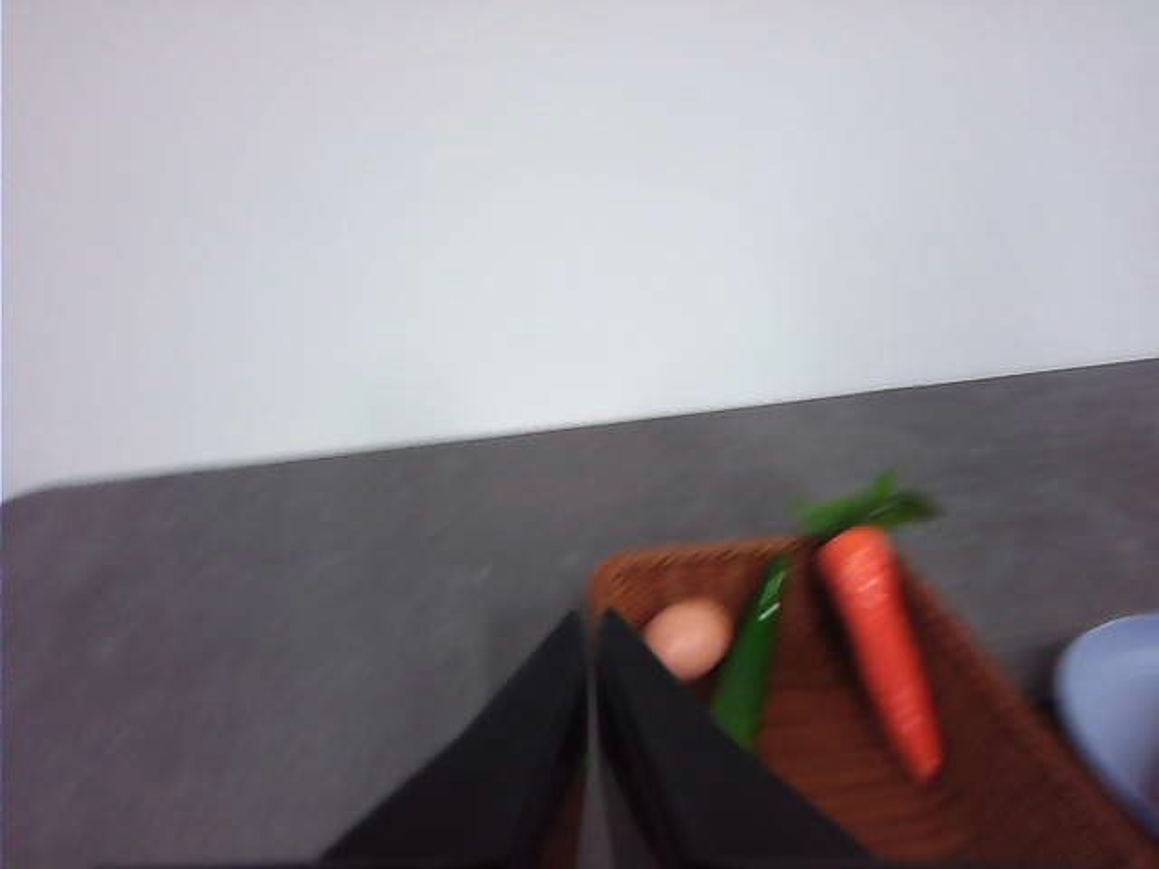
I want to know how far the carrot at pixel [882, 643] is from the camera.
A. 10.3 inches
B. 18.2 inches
B
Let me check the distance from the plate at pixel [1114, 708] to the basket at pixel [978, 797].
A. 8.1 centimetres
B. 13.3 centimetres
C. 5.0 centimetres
B
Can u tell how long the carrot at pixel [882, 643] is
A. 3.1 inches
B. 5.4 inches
B
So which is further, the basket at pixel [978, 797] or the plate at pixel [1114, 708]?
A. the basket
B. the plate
B
